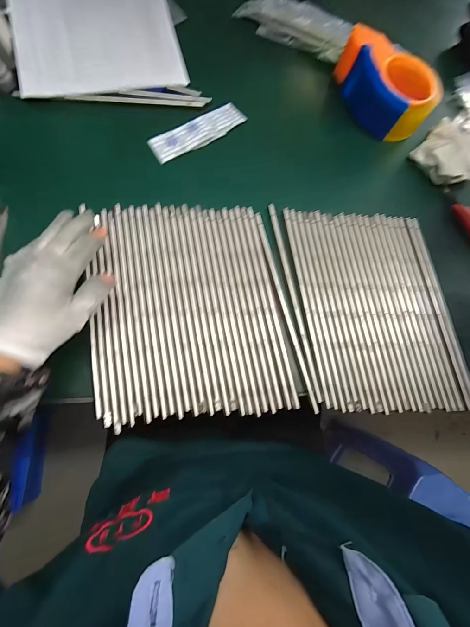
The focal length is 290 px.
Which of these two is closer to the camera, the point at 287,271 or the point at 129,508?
the point at 129,508

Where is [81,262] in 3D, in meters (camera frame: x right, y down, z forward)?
(-0.143, -0.047, 0.274)

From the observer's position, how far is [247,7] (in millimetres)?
441

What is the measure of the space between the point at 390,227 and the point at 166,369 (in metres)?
0.331

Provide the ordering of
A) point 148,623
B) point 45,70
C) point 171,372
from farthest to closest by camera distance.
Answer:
point 45,70
point 171,372
point 148,623

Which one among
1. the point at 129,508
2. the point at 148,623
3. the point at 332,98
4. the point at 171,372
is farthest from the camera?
the point at 332,98

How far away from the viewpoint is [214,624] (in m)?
0.154

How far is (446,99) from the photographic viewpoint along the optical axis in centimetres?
45.5

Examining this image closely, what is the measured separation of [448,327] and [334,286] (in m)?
0.144

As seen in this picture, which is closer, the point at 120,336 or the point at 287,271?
the point at 120,336

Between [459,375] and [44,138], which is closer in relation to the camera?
[459,375]

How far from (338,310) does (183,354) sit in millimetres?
187

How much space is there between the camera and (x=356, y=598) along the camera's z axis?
0.154 m

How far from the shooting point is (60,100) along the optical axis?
0.388 meters

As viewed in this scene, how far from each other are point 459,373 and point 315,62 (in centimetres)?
48.4

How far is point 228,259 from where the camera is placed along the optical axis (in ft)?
1.154

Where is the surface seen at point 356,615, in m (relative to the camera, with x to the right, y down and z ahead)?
(0.062, 0.155, 0.150)

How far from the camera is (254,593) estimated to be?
171 mm

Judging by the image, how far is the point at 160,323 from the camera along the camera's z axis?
326 millimetres

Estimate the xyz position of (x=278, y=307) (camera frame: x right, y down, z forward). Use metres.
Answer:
(0.051, -0.007, 0.342)

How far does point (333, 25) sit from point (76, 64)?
374mm

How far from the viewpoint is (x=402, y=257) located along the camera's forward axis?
0.372m

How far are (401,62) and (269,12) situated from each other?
0.216m
